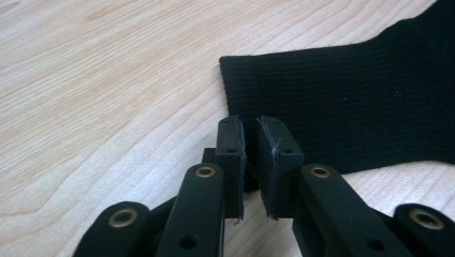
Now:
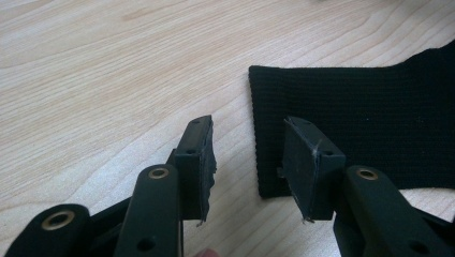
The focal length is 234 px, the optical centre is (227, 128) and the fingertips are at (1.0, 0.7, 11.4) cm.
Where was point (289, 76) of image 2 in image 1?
[260, 63]
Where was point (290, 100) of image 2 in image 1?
[263, 88]
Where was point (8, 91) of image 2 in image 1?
out of view
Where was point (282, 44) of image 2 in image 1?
[251, 29]
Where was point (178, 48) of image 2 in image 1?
[145, 44]
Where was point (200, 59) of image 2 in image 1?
[167, 53]
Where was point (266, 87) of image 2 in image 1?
[238, 77]
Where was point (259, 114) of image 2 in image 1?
[233, 106]
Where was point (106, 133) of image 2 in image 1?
[76, 138]
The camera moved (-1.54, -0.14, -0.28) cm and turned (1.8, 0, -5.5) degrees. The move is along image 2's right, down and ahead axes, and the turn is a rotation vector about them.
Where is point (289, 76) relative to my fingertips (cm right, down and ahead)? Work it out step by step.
In image 1: (260, 63)
Lens distortion: small
With the camera's turn undone = (260, 63) rotated by (-1.8, 0, 5.5) degrees = (265, 74)
Parallax in x = 265 − 289 = -24 px
Pixels from centre = 265 − 227 = 38 px
Depth = (focal length × move right − pixels from centre × move ahead) / parallax = (234 × (-1.54) − 38 × (-0.28)) / (-24) = (-360.36 − (-10.64)) / (-24) = -349.72 / (-24) = 14.6 cm
Right of the camera = (x − centre x) × depth / focal length = (289 − 227) × 14.6 / 234 = 3.9 cm
Down from the camera = (y − centre y) × depth / focal length = (76 − 128) × 14.6 / 234 = -3.2 cm
Offset = (right, down, depth) − fingertips = (3.9, -3.2, 14.6) − (1.0, 0.7, 11.4) = (2.9, -3.9, 3.2) cm
Between the fingers? no
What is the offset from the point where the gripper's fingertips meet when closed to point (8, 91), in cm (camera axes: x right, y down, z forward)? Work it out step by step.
In image 1: out of view, so can't triangulate
Depth by eye ≈ 14.4 cm
Right of the camera ≈ -13.7 cm
Down from the camera ≈ -2.3 cm
Offset = (right, down, depth) − fingertips = (-13.7, -2.3, 14.4) − (1.0, 0.7, 11.4) = (-14.7, -3.0, 3.0) cm
Between the fingers? no
